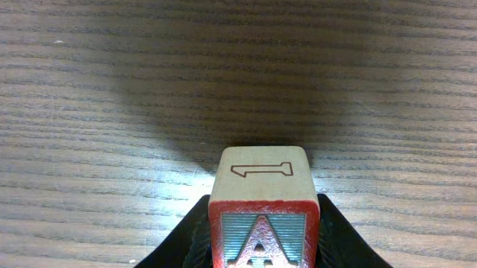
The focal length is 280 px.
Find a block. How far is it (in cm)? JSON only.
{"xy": [264, 204], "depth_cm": 7.3}
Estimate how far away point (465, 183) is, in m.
0.114
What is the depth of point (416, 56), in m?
0.096
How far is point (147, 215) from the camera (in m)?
0.114
